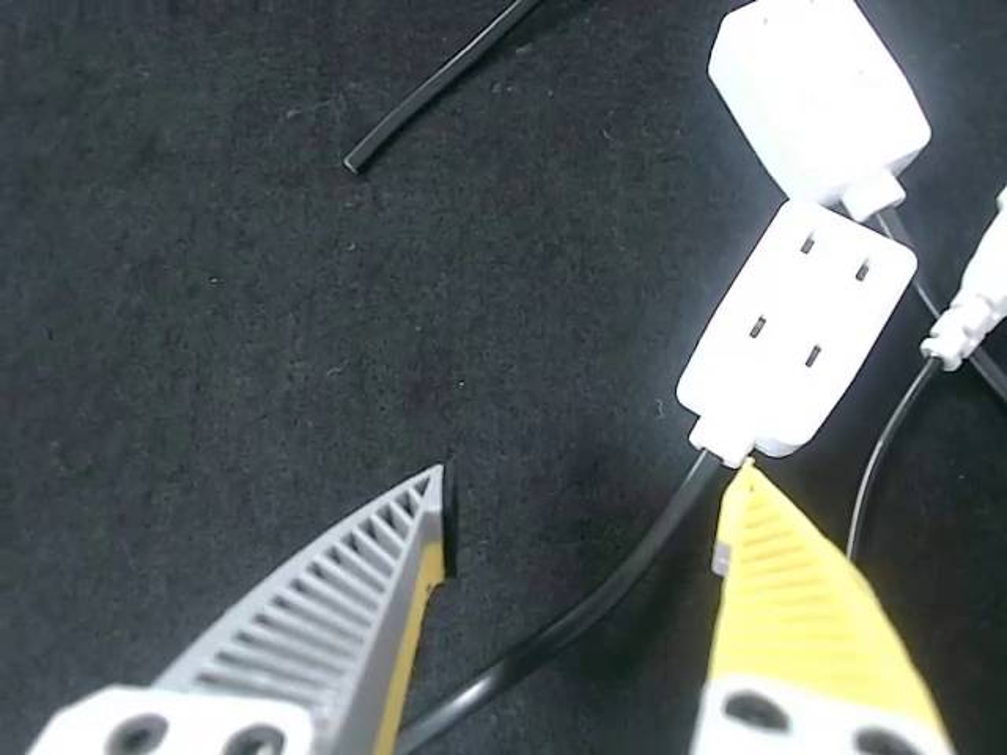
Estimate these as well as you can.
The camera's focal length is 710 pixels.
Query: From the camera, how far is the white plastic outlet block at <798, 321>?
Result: Roughly 149 millimeters.
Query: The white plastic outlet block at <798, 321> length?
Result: Roughly 57 millimeters.
